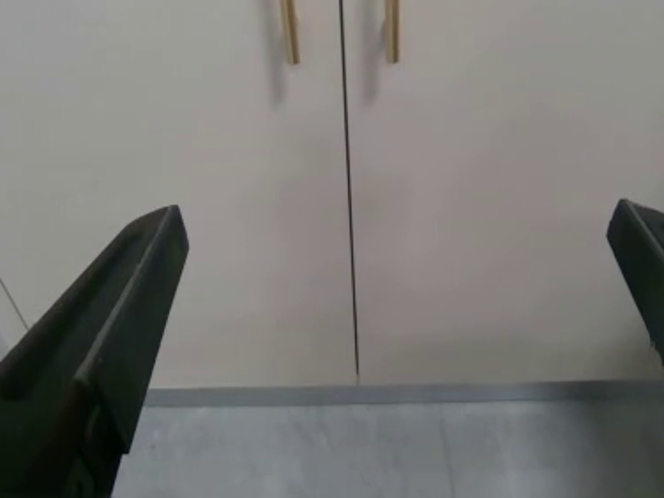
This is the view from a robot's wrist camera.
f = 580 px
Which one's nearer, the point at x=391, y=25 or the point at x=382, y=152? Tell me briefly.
The point at x=391, y=25 sits closer.
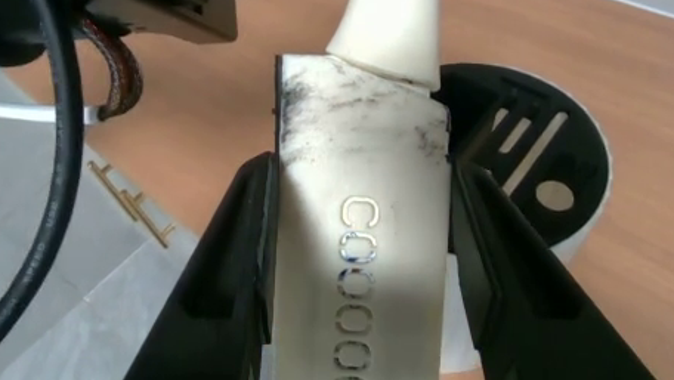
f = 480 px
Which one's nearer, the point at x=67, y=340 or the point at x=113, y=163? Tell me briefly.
The point at x=113, y=163 sits closer.
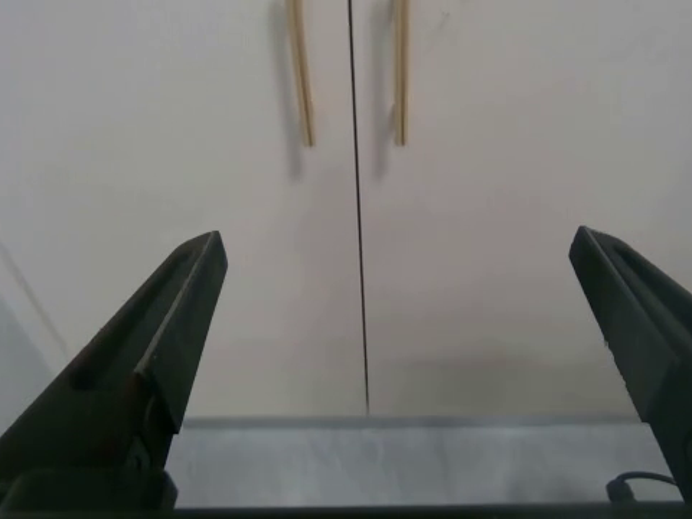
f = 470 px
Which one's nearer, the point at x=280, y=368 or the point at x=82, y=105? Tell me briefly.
The point at x=82, y=105 sits closer.
